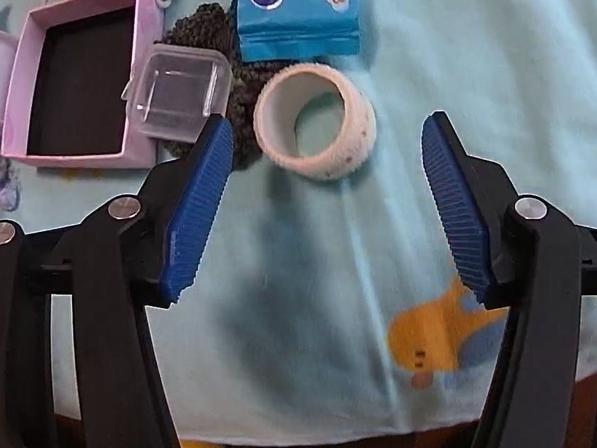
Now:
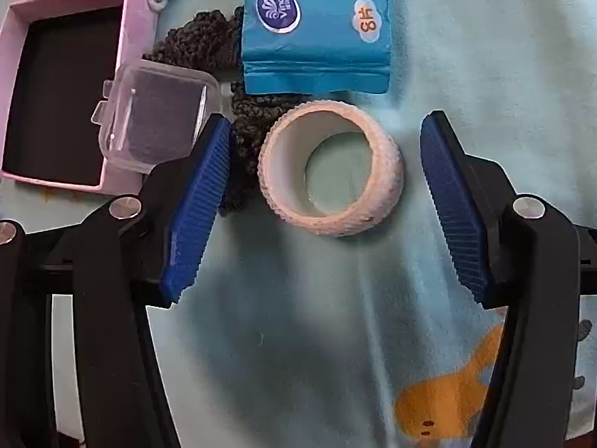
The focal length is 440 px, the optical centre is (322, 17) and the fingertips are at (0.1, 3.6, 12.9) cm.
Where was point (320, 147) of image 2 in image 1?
[306, 106]
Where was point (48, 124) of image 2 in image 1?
[68, 113]
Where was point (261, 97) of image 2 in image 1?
[256, 63]
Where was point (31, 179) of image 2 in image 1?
[57, 157]
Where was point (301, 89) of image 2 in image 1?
[287, 55]
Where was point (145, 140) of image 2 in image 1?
[162, 110]
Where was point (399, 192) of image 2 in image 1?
[373, 136]
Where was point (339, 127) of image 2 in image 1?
[319, 85]
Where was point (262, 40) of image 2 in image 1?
[253, 16]
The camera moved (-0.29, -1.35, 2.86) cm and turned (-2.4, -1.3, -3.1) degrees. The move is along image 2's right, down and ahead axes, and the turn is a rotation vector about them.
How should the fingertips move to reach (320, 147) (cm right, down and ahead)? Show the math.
In image 1: (306, 106)
Lens distortion: small
Without the rotation = (306, 106) rotated by (2.4, 1.3, 3.1) degrees = (312, 86)
Disparity in y = 86 − 147 = -61 px
Pixels from centre = 86 − 17 = 69 px
Depth = (focal length × move down − pixels from centre × move ahead) / disparity = (440 × (-1.35) − 69 × 2.86) / (-61) = (-594 − 197.34) / (-61) = -791.34 / (-61) = 13.0 cm
Right of the camera ≈ 0.0 cm
Down from the camera ≈ 4.0 cm
Offset = (right, down, depth) − fingertips = (0.0, 4.0, 13.0) − (0.1, 3.6, 12.9) = (-0.1, 0.4, 0.1) cm
Is that point where the fingertips would close? yes
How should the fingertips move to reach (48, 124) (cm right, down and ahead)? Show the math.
In image 1: (68, 113)
Lens distortion: too large to triangulate
Estimated depth ≈ 15.1 cm
Right of the camera ≈ -11.2 cm
Down from the camera ≈ 4.4 cm
Offset = (right, down, depth) − fingertips = (-11.2, 4.4, 15.1) − (0.1, 3.6, 12.9) = (-11.3, 0.8, 2.2) cm
Is that point where the fingertips would close? no
